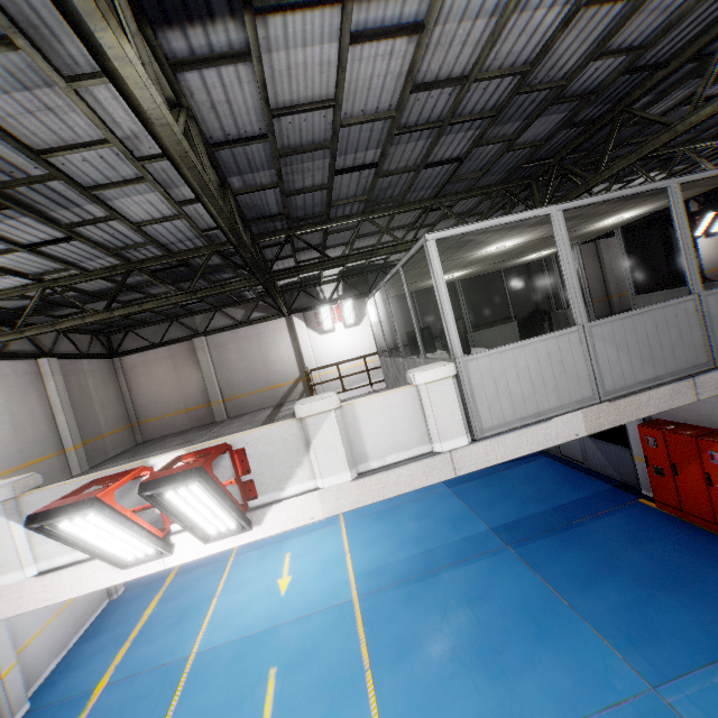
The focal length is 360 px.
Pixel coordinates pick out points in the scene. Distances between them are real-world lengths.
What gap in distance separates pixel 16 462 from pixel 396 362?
1037 cm

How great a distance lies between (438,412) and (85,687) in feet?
34.1

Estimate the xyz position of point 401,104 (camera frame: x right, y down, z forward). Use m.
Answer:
(0.60, -3.63, 5.13)

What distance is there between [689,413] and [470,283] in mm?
10626

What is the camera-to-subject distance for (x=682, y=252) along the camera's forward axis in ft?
18.2

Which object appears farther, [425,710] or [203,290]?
[203,290]

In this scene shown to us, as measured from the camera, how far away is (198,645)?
335 inches

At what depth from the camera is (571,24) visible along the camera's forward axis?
178 inches

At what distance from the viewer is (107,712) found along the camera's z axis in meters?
7.29

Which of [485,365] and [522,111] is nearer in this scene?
[485,365]

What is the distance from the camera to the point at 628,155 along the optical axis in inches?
273

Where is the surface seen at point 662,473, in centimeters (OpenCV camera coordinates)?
(736, 279, 871)

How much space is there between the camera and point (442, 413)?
16.4ft

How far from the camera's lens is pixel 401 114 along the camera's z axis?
17.6ft

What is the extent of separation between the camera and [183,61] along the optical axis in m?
3.61

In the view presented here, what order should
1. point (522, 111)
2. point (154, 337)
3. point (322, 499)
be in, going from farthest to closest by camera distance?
1. point (154, 337)
2. point (522, 111)
3. point (322, 499)

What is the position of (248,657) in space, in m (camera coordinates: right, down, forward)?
(-2.39, 6.46, 7.76)

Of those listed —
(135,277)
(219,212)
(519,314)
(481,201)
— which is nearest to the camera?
(219,212)

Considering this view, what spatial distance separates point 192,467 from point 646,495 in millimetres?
11657

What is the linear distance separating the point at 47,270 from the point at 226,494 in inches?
288

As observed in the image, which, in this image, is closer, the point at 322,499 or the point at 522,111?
the point at 322,499

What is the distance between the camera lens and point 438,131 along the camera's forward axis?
20.2ft

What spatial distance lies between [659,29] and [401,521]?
12.3 m
